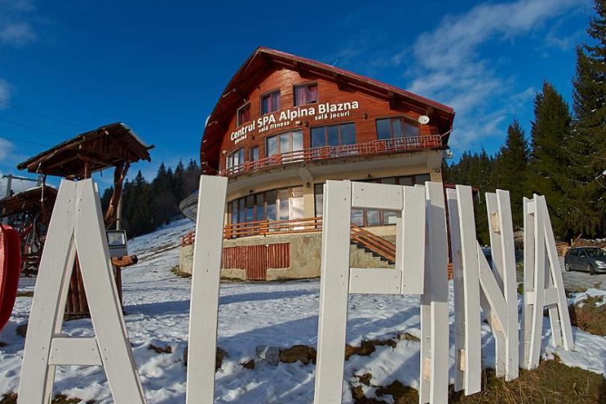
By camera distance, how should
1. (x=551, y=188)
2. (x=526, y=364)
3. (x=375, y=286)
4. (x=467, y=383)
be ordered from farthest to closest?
(x=551, y=188), (x=526, y=364), (x=467, y=383), (x=375, y=286)

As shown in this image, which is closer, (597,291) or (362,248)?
(597,291)

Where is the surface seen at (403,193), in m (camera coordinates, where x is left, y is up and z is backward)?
(-1.01, 0.08, -4.06)

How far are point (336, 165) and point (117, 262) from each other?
16113mm

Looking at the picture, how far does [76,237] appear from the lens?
3.18 metres

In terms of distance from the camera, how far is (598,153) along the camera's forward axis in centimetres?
2863

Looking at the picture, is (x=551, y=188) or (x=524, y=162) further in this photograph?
(x=524, y=162)

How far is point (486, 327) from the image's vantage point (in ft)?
23.1

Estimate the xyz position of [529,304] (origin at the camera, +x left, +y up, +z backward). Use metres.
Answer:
(-3.37, -1.56, -5.99)

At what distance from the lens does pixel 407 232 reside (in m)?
3.96

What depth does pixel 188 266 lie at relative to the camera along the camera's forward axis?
69.6ft

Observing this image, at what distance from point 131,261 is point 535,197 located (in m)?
6.65

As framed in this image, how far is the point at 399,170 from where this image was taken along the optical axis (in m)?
21.9

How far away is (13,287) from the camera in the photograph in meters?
3.05

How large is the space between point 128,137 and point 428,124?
1841 cm

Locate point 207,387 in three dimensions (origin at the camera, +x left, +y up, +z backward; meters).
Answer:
(0.85, -1.62, -3.21)

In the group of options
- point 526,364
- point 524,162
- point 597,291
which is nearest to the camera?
point 526,364

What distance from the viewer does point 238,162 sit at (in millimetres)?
25431

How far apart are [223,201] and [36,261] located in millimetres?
11711

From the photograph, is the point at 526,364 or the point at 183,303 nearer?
the point at 526,364

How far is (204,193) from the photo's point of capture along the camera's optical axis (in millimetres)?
3321

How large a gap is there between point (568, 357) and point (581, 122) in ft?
101

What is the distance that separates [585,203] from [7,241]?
116ft
